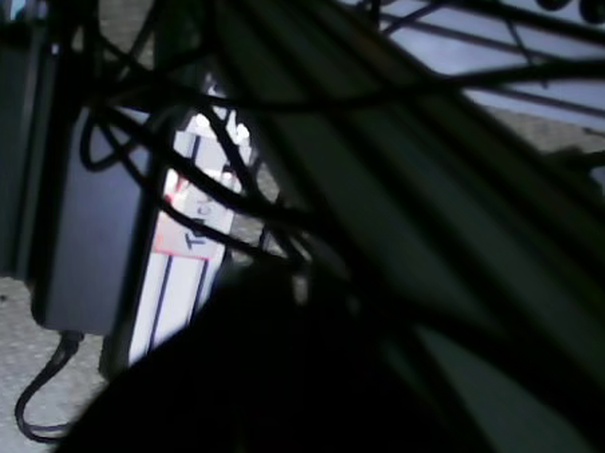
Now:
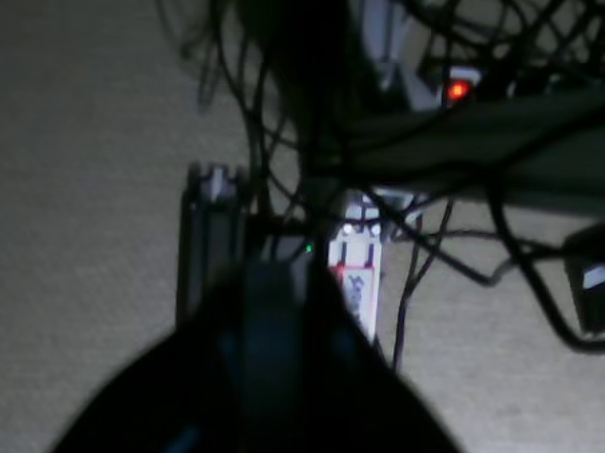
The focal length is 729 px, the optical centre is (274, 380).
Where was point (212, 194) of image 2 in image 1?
[10, 7]
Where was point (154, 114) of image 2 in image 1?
out of view
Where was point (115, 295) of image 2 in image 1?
out of view
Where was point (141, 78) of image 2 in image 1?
out of view
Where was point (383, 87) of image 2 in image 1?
out of view
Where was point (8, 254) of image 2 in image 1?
out of view
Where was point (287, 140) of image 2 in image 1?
out of view
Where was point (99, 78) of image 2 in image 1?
out of view
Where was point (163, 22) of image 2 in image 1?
out of view
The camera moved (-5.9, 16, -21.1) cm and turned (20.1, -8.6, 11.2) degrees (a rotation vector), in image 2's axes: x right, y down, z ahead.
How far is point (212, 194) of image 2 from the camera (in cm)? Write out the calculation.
Same point in image 1: (10, 7)
Lens distortion: small
With the camera's turn undone = (10, 7) rotated by (-20.1, 8.6, -11.2) degrees = (112, 337)
Disparity in y = 337 - 194 = 143 px
Pixels from centre = 337 - 380 = -43 px
Depth = (focal length × move down - pixels from centre × move ahead) / disparity = (729 × 16 - (-43) × (-21.1)) / 143 = (11664 - 907.3) / 143 = 10756.7 / 143 = 75.2 cm
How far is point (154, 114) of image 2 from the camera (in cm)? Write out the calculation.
Same point in image 1: out of view, so can't triangulate
Depth by eye ≈ 72.9 cm
